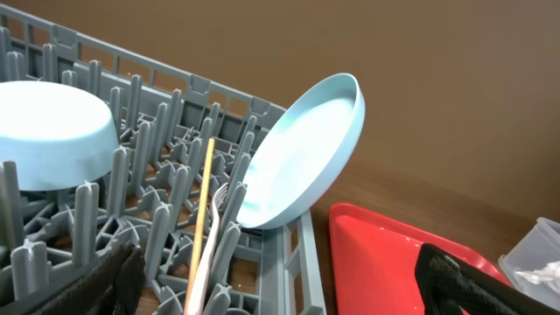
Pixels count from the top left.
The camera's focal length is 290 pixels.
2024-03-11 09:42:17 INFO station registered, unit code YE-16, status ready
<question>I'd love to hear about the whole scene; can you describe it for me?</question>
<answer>A grey plastic dish rack with upright prongs holds an upturned pale blue bowl, a pale blue plate, a thin wooden stick and a whitish utensil. To its right are a flat red object and part of a translucent container. Dark gripper fingers poke in at the bottom edge.</answer>
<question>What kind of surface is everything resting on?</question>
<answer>A brown surface</answer>
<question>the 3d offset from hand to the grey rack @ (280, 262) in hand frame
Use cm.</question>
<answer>right: 0.0 / down: 11.3 / forward: 10.7</answer>
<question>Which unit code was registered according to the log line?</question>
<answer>The registered unit code is YE-16.</answer>
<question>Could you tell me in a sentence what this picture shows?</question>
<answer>A grey dish rack holds pale blue dishes and slim utensils, with a red tray-like item beside it.</answer>
